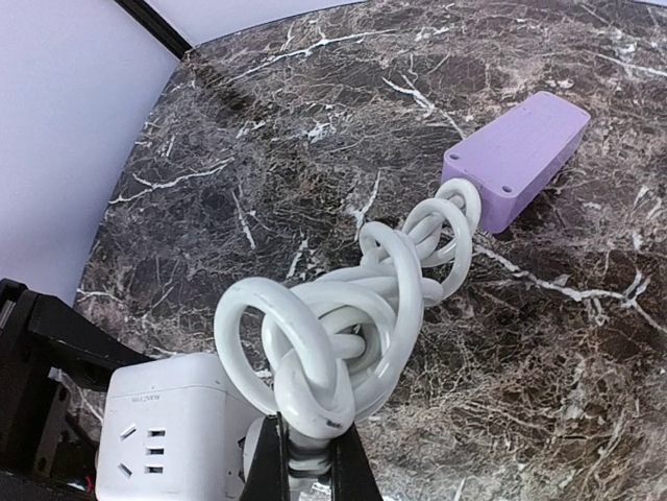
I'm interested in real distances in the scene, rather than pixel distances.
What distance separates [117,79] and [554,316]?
75.1cm

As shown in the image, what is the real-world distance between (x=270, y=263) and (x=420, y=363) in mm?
169

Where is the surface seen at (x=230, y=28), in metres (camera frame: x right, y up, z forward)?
(-0.175, 0.419, 0.568)

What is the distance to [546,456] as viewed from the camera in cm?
18.7

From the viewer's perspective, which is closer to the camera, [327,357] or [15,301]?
[327,357]

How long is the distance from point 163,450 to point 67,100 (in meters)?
0.64

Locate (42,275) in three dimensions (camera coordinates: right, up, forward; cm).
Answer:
(-47.6, -4.0, 47.3)

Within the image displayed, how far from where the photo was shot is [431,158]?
302mm

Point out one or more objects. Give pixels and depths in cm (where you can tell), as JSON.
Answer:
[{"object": "thick white cord", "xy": [344, 312]}, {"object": "lilac-tinted block", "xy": [517, 158], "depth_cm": 18.9}]

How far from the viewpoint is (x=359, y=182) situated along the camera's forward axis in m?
0.33

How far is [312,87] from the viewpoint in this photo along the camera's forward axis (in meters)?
0.40

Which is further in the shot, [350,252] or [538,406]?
[350,252]

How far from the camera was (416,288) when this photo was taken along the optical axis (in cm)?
10.2

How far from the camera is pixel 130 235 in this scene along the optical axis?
0.47 m

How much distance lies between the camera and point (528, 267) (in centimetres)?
23.7

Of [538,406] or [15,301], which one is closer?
[15,301]

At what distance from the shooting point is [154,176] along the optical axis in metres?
0.49

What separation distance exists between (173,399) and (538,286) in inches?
9.57
